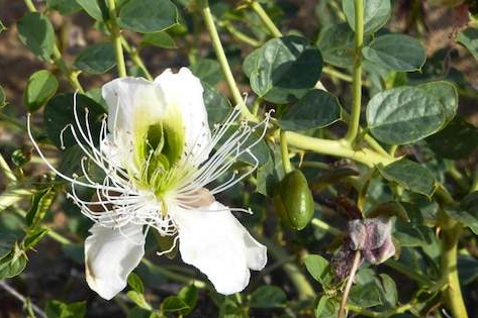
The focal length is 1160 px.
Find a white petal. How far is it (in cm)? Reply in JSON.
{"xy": [189, 109], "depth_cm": 30.9}
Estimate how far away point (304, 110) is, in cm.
32.2
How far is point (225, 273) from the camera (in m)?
0.304
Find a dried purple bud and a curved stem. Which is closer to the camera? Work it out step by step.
Dried purple bud: at (372, 238), depth ≈ 32.0 cm
Curved stem: at (458, 305), depth ≈ 37.3 cm
Comparison: 32.0 < 37.3
Closer to the camera: dried purple bud
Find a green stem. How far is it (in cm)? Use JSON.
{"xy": [338, 149], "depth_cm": 32.8}
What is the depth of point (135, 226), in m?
0.317
